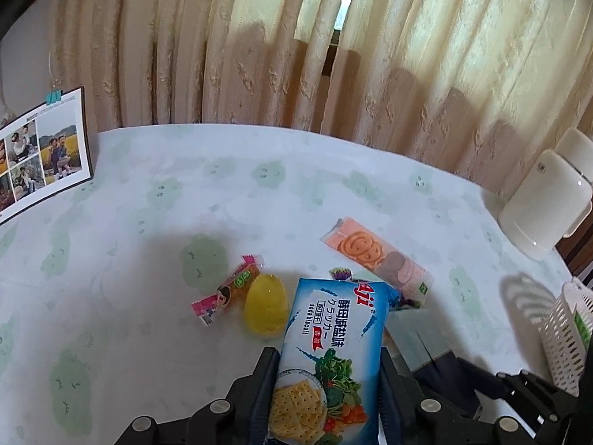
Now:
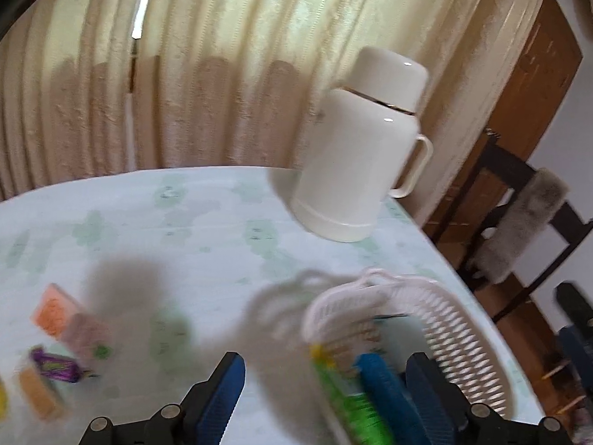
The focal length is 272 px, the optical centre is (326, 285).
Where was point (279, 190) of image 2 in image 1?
[488, 207]
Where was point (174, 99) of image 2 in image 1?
[374, 96]
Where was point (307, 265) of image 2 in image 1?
[521, 269]
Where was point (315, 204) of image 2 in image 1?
[524, 227]
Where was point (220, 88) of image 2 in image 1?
[405, 98]
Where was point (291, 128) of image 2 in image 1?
[456, 150]
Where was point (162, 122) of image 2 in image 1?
[357, 113]
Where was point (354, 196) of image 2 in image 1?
[550, 229]
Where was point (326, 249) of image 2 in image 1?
[526, 261]
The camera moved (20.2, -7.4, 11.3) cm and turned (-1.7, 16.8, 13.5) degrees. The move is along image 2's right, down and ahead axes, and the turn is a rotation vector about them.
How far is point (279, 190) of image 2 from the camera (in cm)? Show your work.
Same point in image 1: (488, 207)
Lens distortion: too large to triangulate
Depth by eye ~ 38.8 cm
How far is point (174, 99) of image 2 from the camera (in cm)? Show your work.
Same point in image 1: (374, 96)
Lens distortion: too large to triangulate
Depth by eye ~ 47.3 cm
